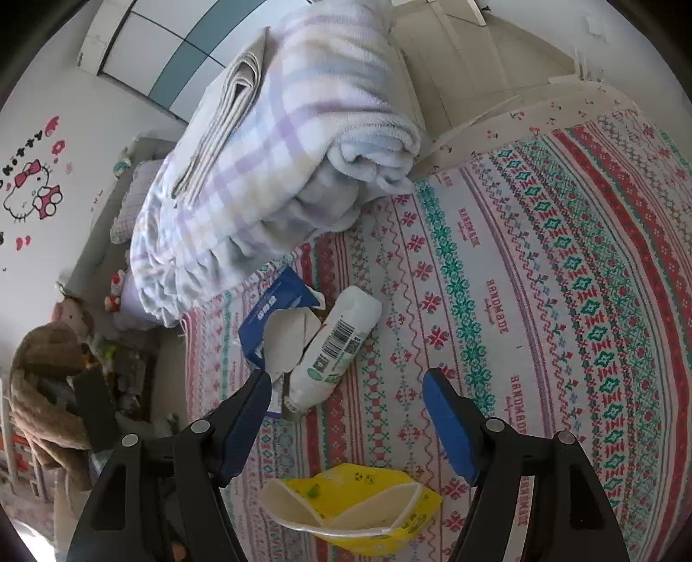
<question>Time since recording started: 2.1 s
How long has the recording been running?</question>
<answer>The recording has been running for 2.1 s.</answer>
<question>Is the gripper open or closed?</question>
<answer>Open</answer>
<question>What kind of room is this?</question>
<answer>Bedroom</answer>
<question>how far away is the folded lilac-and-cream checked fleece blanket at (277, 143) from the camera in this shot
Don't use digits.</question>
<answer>Seventeen centimetres.</answer>
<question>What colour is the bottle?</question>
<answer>The bottle is white.</answer>
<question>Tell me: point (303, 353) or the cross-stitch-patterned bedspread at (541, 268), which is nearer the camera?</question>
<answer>The cross-stitch-patterned bedspread at (541, 268).</answer>
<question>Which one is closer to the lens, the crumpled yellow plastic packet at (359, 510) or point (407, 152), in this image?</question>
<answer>The crumpled yellow plastic packet at (359, 510).</answer>
